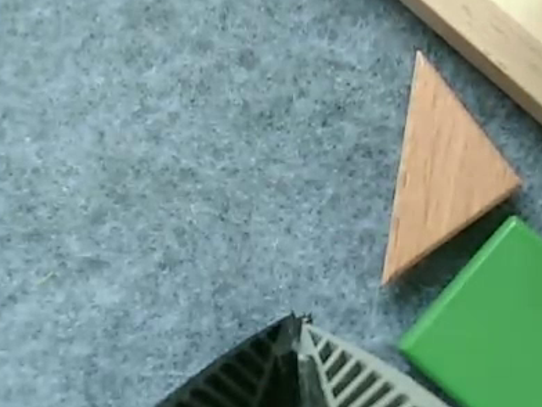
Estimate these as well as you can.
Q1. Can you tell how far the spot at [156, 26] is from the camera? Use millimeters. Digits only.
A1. 146

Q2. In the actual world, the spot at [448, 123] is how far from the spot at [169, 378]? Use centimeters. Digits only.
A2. 7.8

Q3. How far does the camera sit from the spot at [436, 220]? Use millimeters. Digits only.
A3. 117

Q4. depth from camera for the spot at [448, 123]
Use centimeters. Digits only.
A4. 11.9

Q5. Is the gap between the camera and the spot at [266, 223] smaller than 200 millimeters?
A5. Yes

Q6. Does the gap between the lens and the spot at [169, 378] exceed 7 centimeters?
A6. Yes

